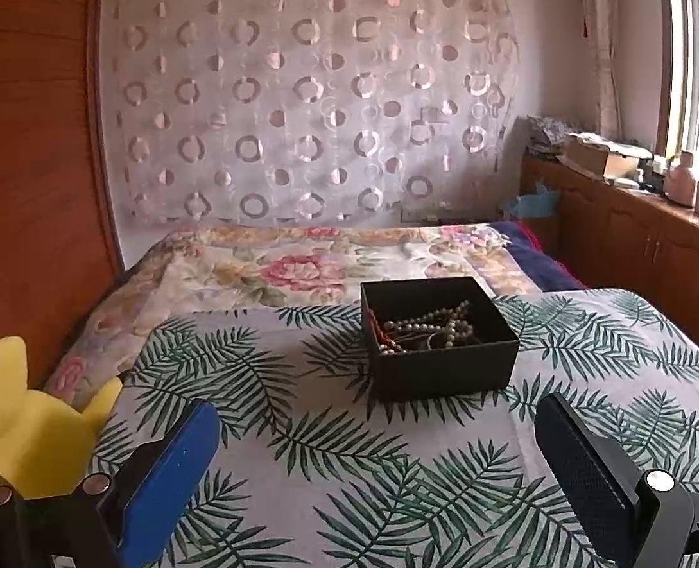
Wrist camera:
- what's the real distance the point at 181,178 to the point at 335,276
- 135.2cm
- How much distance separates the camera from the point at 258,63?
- 180.8cm
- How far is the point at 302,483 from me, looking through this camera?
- 26.5cm
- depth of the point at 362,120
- 201.4cm
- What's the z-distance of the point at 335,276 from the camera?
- 120.0cm
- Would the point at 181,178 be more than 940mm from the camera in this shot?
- yep
